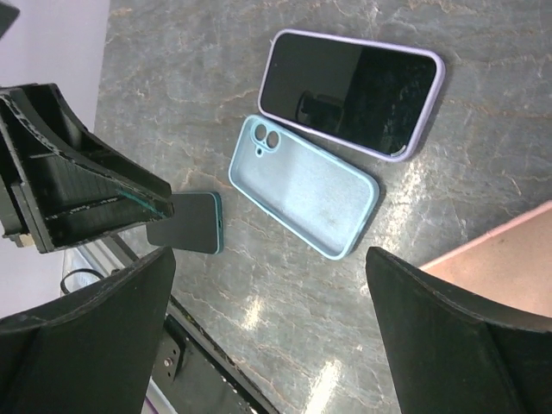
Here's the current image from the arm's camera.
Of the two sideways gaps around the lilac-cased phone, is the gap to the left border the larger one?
Yes.

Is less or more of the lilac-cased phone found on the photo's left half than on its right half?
Less.

